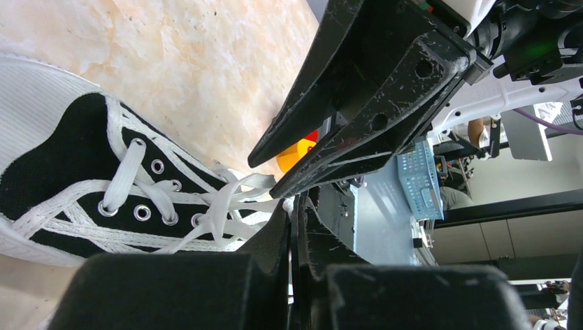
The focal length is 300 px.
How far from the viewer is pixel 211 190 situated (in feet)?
0.63

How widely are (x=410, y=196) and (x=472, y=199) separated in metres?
3.46

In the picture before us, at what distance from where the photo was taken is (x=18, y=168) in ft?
0.41

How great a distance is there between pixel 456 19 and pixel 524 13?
0.270ft

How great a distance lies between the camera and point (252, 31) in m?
0.39

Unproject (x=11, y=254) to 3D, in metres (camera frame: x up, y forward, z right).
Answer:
(-0.040, 0.136, -0.125)

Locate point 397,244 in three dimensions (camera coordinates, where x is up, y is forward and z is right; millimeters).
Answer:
(-187, 708, 250)

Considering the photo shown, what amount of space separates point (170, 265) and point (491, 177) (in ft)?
14.54

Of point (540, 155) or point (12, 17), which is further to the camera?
point (540, 155)

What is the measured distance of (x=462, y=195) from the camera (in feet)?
12.95

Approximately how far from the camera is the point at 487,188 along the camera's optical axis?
3664mm

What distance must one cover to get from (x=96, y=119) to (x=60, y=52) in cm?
6.9

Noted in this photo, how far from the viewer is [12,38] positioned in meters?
0.17

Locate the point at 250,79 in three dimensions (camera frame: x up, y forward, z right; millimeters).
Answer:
(103, 364, -49)

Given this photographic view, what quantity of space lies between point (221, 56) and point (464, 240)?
4314 millimetres

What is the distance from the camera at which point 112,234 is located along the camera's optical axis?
0.459ft

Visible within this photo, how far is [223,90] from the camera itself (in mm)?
315

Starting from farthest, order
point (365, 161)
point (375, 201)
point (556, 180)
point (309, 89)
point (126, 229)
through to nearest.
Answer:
point (556, 180) > point (375, 201) > point (365, 161) > point (309, 89) > point (126, 229)

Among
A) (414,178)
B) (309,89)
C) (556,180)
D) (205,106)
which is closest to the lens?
(309,89)

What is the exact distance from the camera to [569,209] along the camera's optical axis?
3.12m

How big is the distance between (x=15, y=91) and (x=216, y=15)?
0.25m

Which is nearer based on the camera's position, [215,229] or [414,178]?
[215,229]
